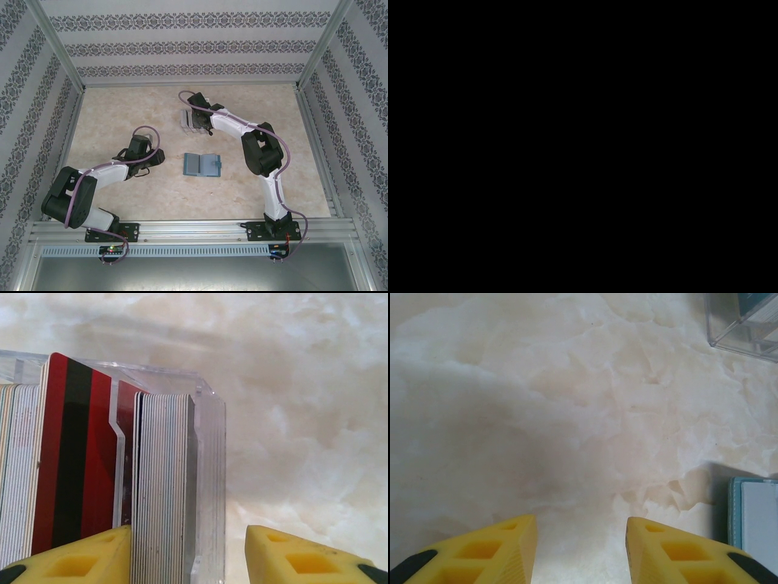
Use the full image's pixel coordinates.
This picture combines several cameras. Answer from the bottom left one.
Q: Work out how far the credit cards at 73,457 is from the camera's viewpoint. Answer in cm. A rough figure will do.
A: 9 cm
Q: The point at 158,328 is how far from the camera (cm)? A rough figure will do.
A: 16 cm
Q: How far is the point at 270,381 from me, looking through this camera (cm)? A rough figure will do.
A: 16 cm
Q: Depth estimate for the point at 367,442, please. Answer in cm. A rough figure will do.
A: 15 cm
Q: Estimate depth: the point at 96,306. Answer in cm. A rough figure will do.
A: 16 cm
